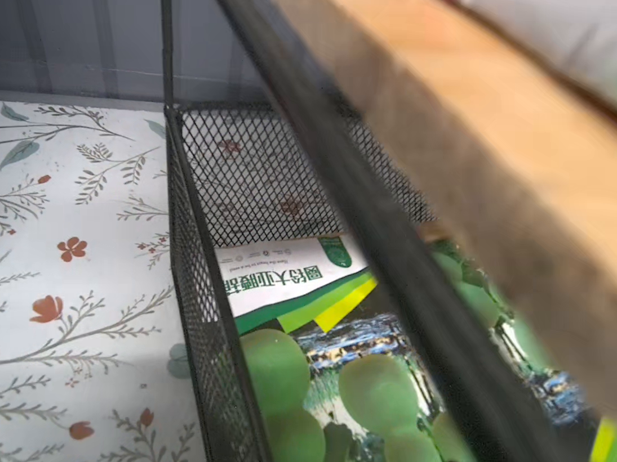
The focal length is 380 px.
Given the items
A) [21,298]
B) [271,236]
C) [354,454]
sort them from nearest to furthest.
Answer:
[354,454]
[21,298]
[271,236]

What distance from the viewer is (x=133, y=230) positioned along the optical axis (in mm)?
229

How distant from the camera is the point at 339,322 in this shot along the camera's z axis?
0.661ft

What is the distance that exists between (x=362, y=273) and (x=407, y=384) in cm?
6.6

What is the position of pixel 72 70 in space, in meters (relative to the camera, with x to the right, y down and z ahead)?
(-0.212, -0.134, 0.329)

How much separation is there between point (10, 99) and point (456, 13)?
36.0cm

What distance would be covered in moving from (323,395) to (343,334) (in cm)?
3.4

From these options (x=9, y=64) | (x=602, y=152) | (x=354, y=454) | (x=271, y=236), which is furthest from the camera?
(x=9, y=64)

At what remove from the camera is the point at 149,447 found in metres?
0.152

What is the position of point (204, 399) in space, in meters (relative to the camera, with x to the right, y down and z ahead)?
(-0.047, 0.072, 0.162)

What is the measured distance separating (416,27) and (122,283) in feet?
0.651

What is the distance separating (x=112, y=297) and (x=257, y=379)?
9.4 centimetres

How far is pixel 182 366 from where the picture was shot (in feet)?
0.595

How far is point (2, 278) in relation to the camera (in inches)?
7.28

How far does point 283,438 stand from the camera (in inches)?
6.05

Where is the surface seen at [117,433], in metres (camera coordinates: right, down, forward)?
(-0.085, 0.085, 0.152)

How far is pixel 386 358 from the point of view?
7.65 inches

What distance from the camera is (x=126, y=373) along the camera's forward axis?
0.559 ft

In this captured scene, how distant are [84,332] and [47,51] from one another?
0.259 m

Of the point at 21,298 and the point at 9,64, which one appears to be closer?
the point at 21,298

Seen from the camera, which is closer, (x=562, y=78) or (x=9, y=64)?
(x=562, y=78)

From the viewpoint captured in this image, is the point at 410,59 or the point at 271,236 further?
the point at 271,236

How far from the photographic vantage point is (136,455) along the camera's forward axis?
0.489 ft
